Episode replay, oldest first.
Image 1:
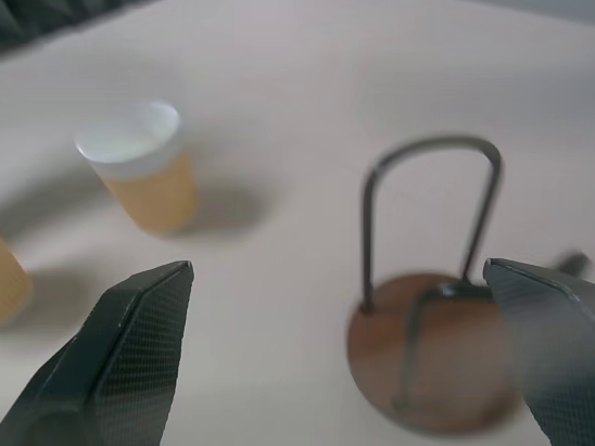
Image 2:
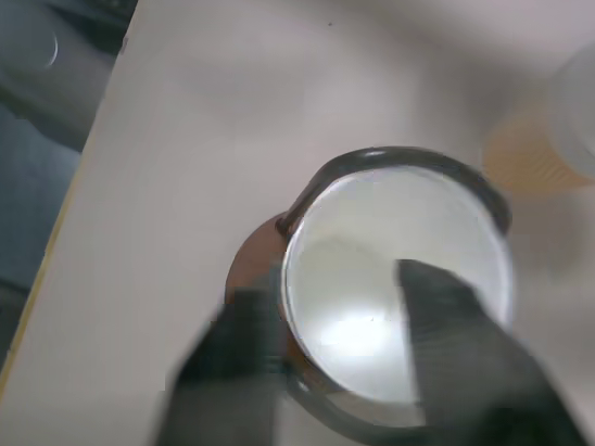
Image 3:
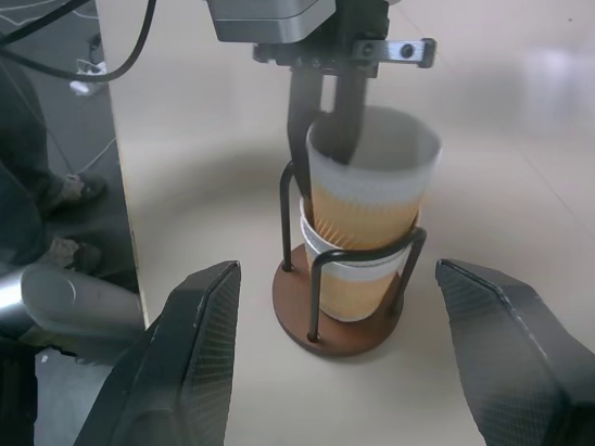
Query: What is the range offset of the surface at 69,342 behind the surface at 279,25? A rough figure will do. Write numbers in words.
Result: three hundred thirty-seven millimetres
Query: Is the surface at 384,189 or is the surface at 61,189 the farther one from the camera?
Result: the surface at 61,189
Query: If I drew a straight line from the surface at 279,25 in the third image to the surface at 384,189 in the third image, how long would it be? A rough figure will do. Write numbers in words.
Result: ninety millimetres
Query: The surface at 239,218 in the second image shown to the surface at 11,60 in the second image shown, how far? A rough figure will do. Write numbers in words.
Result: two hundred seventy millimetres
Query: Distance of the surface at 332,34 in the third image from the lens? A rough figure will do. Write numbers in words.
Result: one hundred eighty-seven millimetres
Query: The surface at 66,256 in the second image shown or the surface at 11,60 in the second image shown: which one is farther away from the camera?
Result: the surface at 11,60 in the second image shown
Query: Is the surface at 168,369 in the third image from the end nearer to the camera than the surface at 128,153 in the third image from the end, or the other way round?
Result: the surface at 168,369 in the third image from the end
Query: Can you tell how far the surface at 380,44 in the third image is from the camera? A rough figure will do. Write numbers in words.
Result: one hundred eighty-nine millimetres
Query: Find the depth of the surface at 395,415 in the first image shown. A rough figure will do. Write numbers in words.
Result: two hundred twenty-two millimetres
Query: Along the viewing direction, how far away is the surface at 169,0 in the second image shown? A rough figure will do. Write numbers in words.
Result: two hundred sixty-seven millimetres
